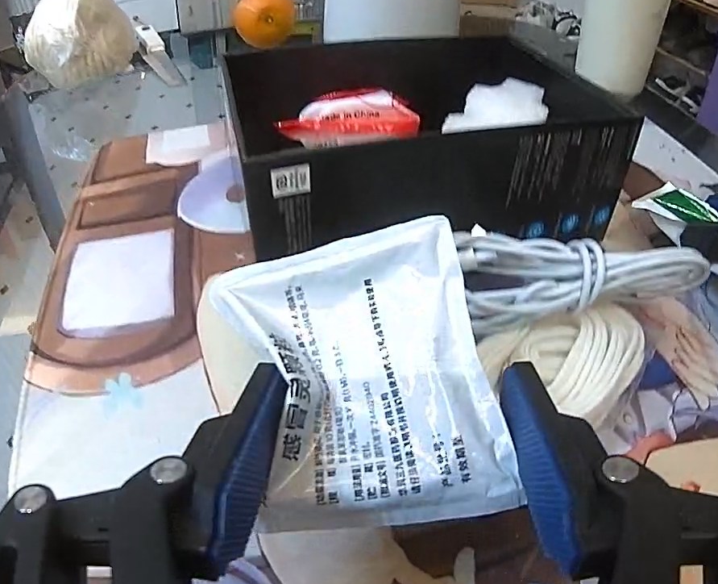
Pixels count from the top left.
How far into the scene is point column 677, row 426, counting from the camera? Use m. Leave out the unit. 0.160
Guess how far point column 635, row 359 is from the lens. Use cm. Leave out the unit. 15.8
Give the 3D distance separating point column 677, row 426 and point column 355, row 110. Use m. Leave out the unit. 0.194
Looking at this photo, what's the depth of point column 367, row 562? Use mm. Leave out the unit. 133
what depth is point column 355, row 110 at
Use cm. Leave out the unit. 21.5
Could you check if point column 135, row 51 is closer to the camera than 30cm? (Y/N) N
